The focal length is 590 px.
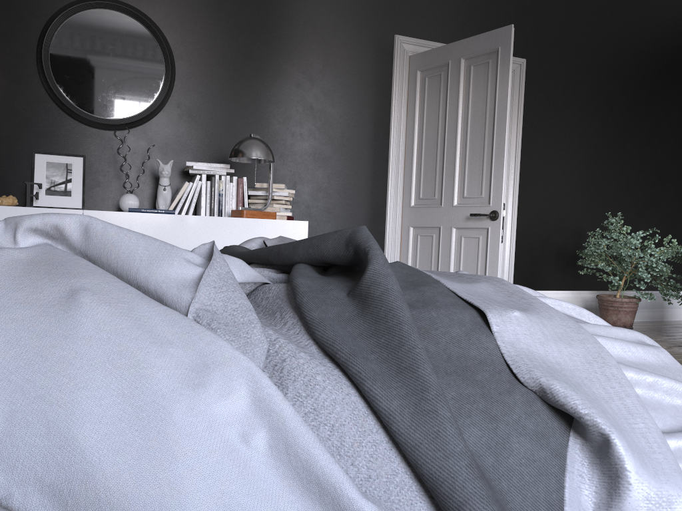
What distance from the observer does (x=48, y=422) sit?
0.71 metres

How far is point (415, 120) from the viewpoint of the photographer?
16.7 feet

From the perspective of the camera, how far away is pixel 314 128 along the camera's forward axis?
16.0 ft

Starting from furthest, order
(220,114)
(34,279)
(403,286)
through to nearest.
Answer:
1. (220,114)
2. (403,286)
3. (34,279)

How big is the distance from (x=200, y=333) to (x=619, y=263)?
19.0 ft

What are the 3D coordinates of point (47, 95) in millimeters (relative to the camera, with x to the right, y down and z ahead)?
(-2043, -1198, 4113)

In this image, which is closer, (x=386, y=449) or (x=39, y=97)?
(x=386, y=449)

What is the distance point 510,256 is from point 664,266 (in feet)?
4.30

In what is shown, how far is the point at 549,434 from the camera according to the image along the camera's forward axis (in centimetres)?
88

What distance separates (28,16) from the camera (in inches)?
159

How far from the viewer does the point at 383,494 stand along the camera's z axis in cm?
77

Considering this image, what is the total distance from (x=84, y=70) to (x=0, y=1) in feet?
2.14

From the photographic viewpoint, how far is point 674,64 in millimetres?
6340

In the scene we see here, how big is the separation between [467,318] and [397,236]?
4.21m

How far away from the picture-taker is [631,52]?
6.10 metres

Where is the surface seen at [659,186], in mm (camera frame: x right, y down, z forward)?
(3433, -872, 6375)

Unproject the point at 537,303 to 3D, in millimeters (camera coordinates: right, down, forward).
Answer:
(378, 70, 1138)

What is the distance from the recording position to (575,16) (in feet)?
19.0

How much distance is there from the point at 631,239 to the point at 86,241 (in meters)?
5.00

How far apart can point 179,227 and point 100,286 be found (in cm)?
306

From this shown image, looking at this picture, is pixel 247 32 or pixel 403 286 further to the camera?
pixel 247 32

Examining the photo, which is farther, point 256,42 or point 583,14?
point 583,14

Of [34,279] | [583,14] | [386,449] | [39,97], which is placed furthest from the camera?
[583,14]
